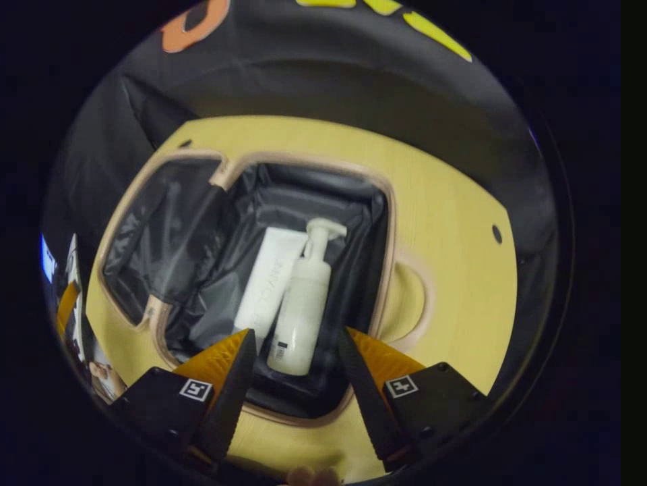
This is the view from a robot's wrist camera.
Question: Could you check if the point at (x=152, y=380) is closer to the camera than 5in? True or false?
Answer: true

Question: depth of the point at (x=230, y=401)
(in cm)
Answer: The point at (x=230, y=401) sits about 6.7cm away.

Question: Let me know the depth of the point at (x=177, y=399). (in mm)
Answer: Estimated at 49mm.

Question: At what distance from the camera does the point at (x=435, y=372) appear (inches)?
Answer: It's roughly 2.9in from the lens.

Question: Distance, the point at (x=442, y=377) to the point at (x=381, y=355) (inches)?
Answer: Straight line: 1.6in.

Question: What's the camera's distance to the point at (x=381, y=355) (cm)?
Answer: About 10.5cm.

